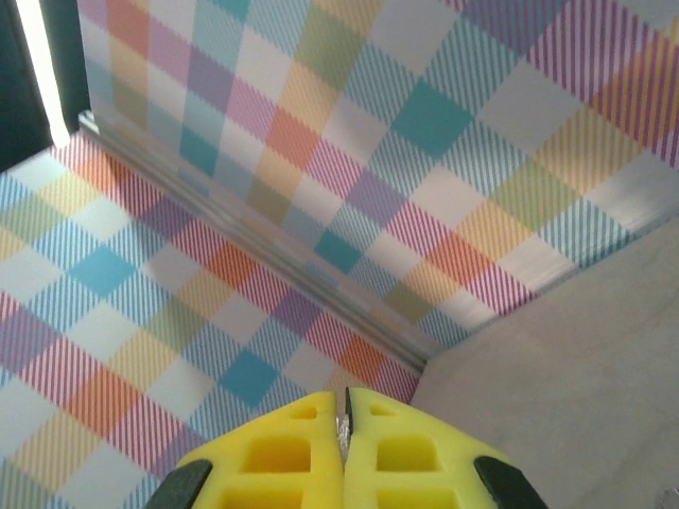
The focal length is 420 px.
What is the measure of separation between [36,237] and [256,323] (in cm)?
44.8

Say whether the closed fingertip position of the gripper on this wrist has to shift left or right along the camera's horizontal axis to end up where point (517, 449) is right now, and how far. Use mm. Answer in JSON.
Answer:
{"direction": "right", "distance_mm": 204}

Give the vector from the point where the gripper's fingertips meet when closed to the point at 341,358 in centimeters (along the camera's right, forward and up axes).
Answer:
(1.2, 79.2, -18.4)

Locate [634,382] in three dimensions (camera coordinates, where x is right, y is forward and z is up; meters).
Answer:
(0.278, 0.382, -0.117)

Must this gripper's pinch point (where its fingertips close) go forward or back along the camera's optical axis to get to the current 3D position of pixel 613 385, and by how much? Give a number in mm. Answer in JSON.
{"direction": "forward", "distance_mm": 308}

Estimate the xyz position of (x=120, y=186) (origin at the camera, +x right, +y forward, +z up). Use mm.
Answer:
(-468, 906, 153)

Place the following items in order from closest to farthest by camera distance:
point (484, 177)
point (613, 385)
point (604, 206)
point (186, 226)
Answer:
point (613, 385) → point (604, 206) → point (484, 177) → point (186, 226)

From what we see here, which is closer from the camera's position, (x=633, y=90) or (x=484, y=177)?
(x=633, y=90)

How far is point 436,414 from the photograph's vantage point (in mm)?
699

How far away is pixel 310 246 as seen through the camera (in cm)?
88.2

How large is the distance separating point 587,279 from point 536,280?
100 millimetres

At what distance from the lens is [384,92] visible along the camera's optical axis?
22.99 inches

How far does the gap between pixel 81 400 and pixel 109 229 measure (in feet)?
1.114

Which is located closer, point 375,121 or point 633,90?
point 633,90

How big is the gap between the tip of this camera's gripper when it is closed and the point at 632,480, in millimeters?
358

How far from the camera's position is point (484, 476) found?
2.29 inches

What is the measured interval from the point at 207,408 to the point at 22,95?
2164mm

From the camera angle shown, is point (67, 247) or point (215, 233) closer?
point (67, 247)

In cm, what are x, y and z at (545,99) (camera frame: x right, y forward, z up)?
(25.0, 48.9, 18.5)

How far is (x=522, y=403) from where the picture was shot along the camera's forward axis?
0.511 metres

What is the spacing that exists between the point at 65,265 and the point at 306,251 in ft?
1.519

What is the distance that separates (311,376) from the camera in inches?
33.11

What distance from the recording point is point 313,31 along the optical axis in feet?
1.890

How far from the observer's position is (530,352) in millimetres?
565

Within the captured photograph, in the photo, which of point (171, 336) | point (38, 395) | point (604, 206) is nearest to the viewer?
point (604, 206)

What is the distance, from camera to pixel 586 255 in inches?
23.06

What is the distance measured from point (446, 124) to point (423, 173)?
3.45 inches
